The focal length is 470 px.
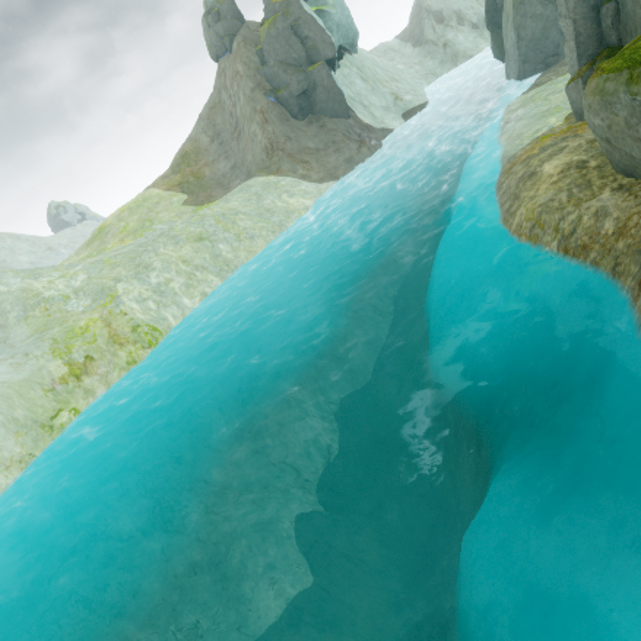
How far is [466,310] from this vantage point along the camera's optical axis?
16.1 metres

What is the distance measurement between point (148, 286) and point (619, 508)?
78.6 feet

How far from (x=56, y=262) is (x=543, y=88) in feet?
214

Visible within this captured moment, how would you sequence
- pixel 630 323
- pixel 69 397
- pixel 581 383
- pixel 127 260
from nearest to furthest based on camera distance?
pixel 630 323, pixel 581 383, pixel 69 397, pixel 127 260

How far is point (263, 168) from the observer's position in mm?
37576

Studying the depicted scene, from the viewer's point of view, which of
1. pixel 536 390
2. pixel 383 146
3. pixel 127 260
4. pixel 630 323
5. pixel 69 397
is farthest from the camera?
pixel 383 146

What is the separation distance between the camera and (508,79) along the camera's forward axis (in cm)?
3398

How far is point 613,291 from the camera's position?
10.4 meters

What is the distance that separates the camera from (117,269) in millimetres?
28210

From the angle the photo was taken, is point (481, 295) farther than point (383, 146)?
No

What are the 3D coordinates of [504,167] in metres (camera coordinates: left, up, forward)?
(-7.39, 6.29, 19.08)

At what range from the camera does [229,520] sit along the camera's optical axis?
58.6ft

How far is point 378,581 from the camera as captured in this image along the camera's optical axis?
1774 centimetres

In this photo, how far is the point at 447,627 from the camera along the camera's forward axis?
15576 mm

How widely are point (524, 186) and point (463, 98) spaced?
156 feet

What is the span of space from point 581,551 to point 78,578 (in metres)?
15.4

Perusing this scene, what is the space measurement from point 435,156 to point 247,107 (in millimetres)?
17086

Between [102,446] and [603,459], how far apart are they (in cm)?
1844

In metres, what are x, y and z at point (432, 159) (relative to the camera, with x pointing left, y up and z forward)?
(-9.31, 13.62, 39.02)

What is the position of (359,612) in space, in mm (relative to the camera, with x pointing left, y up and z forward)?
(-1209, -9555, 16463)

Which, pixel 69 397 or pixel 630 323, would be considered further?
pixel 69 397

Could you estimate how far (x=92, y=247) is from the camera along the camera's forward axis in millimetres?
39306

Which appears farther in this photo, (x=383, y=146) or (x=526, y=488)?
(x=383, y=146)
